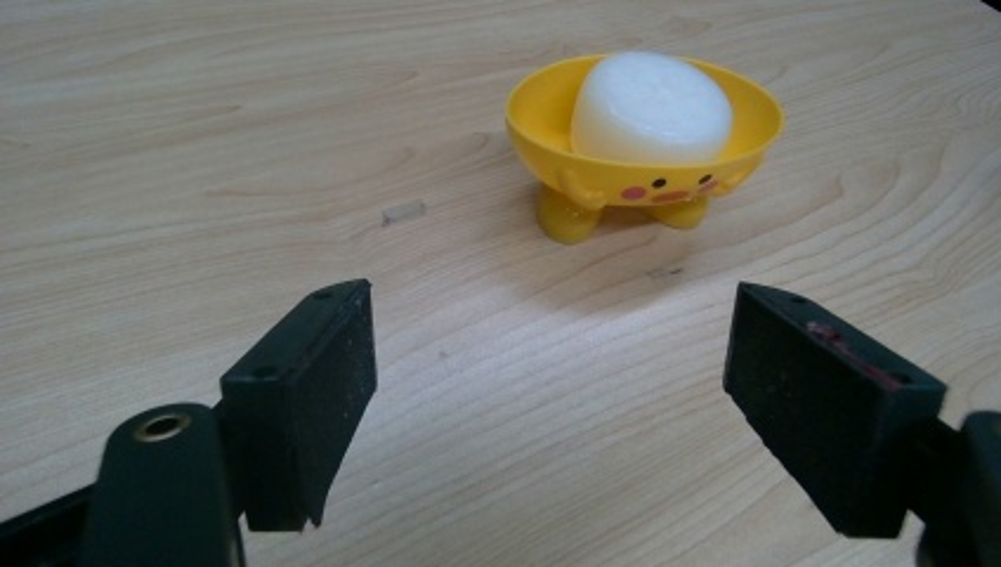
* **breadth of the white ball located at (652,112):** 63 mm
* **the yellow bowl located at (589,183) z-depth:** 204 mm
